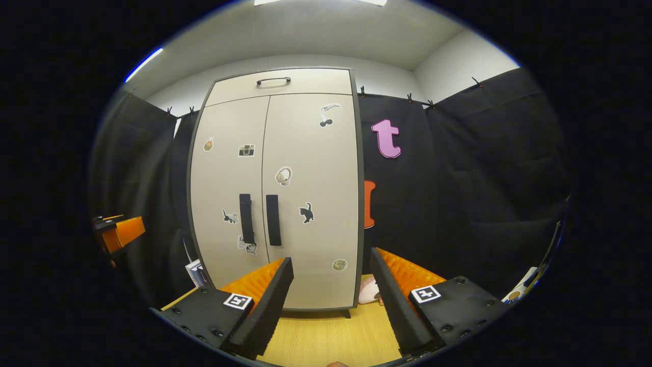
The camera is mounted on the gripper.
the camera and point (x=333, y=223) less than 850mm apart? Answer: Yes
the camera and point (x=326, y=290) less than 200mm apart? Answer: No
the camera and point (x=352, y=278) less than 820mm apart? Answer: Yes
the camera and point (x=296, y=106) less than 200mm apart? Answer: No
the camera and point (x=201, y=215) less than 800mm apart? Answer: Yes
